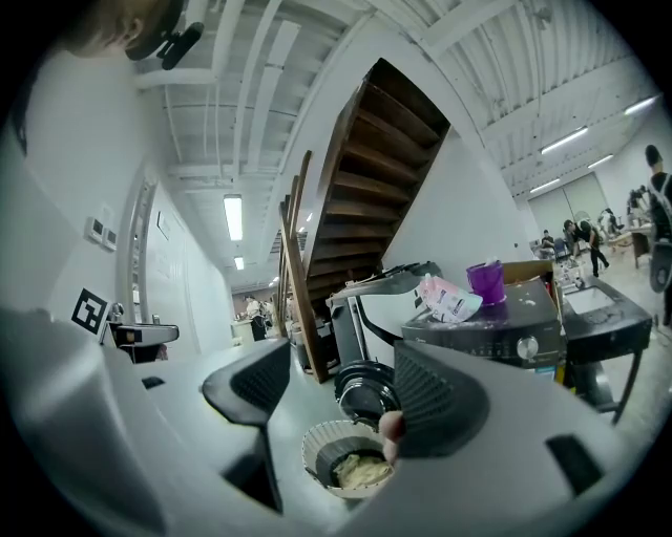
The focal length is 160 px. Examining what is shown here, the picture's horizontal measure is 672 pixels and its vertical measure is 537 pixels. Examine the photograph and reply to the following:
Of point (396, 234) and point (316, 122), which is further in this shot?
point (396, 234)

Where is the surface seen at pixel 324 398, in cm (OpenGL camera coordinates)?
(-17.9, -135.8, -131.4)

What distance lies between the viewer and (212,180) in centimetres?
123.9

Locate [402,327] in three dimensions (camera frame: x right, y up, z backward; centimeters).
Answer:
(26.8, -28.3, -65.1)

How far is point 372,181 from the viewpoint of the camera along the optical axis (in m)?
1.46

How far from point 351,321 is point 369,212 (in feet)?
3.81

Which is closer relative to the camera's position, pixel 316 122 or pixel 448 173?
pixel 316 122

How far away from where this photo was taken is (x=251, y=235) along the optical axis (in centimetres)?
303.6

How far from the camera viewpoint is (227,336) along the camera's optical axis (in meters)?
3.00

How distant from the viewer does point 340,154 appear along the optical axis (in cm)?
103.8

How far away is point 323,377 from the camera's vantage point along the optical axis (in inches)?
64.93

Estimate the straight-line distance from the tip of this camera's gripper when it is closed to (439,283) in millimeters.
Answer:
634

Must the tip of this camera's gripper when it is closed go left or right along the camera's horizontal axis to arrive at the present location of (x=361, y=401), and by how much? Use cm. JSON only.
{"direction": "right", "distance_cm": 9.7}

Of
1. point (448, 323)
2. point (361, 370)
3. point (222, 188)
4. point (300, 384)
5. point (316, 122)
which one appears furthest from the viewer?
point (300, 384)

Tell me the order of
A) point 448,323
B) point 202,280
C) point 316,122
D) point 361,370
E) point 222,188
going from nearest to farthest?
point 448,323, point 361,370, point 316,122, point 222,188, point 202,280

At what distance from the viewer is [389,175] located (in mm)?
1487

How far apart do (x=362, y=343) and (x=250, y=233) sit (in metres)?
3.04

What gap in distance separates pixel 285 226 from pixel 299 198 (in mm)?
467

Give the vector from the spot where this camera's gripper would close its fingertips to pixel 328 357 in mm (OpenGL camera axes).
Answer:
(-190, -1208, -1850)

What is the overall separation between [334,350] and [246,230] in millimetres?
2674

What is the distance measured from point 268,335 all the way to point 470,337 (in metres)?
5.06

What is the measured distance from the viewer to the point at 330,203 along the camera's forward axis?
1.39 metres

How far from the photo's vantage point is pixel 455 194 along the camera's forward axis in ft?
4.75

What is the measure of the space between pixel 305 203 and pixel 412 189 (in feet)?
4.46

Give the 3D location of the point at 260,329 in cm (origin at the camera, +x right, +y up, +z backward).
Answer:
(-233.0, -187.0, -401.7)

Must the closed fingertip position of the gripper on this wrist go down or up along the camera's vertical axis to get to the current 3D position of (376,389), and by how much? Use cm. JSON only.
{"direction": "down", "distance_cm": 51.0}
